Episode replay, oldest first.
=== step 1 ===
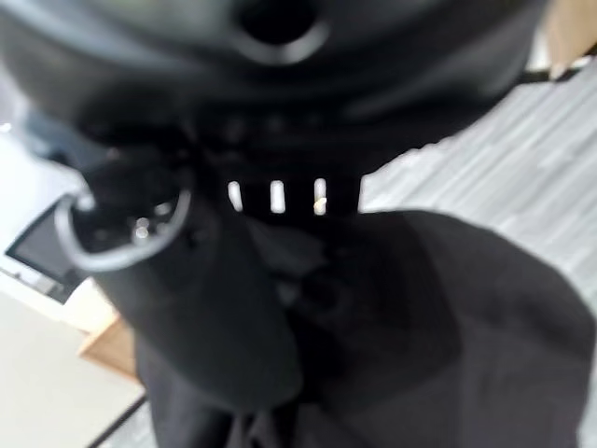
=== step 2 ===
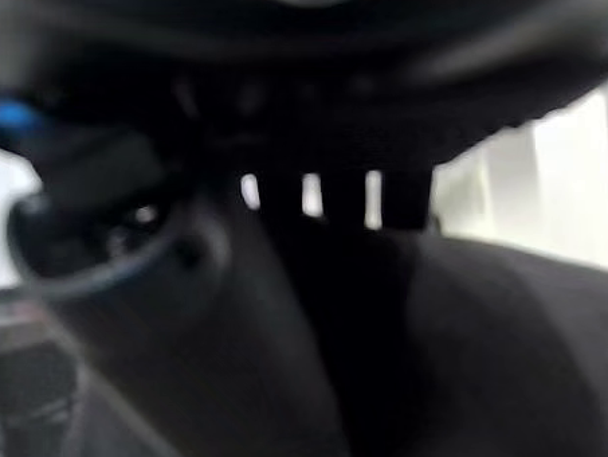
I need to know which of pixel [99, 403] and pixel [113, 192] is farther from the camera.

pixel [99, 403]

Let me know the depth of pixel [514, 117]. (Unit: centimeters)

6.4 centimetres

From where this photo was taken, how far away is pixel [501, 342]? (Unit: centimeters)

8.9 centimetres

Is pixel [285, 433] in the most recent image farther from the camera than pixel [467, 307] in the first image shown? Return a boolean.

false

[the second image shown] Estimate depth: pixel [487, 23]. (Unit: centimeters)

5.0 centimetres

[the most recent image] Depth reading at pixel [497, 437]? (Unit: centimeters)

7.9 centimetres

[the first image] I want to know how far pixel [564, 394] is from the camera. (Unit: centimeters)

8.3 centimetres

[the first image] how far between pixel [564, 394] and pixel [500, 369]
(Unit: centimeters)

1.8 centimetres

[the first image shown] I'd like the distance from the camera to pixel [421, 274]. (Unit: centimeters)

9.9 centimetres

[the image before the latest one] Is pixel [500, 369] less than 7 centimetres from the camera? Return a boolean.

false

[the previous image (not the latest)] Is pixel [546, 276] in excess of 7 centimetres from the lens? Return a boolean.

true

